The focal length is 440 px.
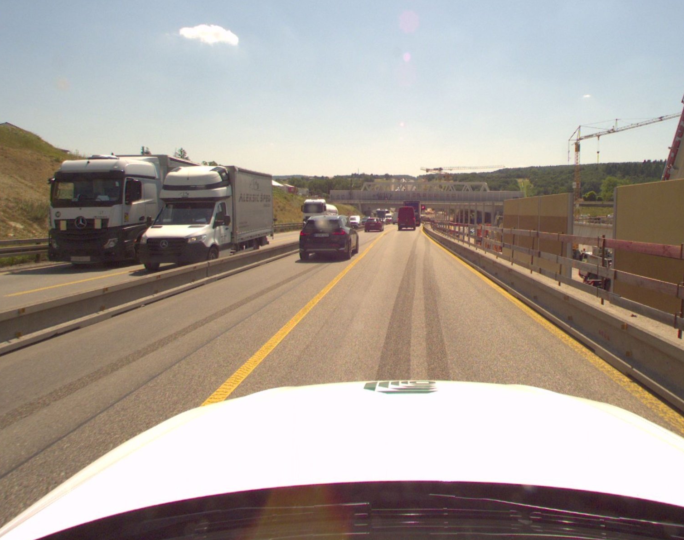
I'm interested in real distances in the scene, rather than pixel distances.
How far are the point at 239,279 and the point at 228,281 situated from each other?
393 mm

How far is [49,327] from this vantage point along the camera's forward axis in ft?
21.1

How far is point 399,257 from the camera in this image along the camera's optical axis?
54.1 ft

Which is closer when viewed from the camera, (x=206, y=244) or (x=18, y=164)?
(x=206, y=244)

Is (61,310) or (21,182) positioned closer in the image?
(61,310)

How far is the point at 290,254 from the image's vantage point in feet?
60.6

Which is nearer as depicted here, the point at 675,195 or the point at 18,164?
the point at 675,195

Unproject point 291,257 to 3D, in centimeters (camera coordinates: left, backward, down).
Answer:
(186, -1773, -51)

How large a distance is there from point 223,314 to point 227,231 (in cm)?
798

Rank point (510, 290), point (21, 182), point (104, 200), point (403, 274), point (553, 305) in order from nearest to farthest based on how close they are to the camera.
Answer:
point (553, 305) → point (510, 290) → point (403, 274) → point (104, 200) → point (21, 182)

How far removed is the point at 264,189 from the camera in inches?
725

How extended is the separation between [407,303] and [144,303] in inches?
183

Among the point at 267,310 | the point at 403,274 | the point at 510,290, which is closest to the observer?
the point at 267,310

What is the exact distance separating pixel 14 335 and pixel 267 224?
13351 millimetres

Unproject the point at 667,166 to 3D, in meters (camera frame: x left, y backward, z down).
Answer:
(-17.23, -20.83, -5.29)

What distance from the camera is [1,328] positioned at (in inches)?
226

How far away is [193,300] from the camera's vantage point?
888 cm

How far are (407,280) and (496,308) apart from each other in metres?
3.70

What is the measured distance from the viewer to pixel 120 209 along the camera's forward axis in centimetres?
1530

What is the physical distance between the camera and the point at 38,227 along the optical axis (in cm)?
2325

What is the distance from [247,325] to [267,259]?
9.14 metres

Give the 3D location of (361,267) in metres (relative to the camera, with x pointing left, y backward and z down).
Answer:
(-0.68, -13.53, -0.09)

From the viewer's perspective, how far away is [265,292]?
9.44 metres
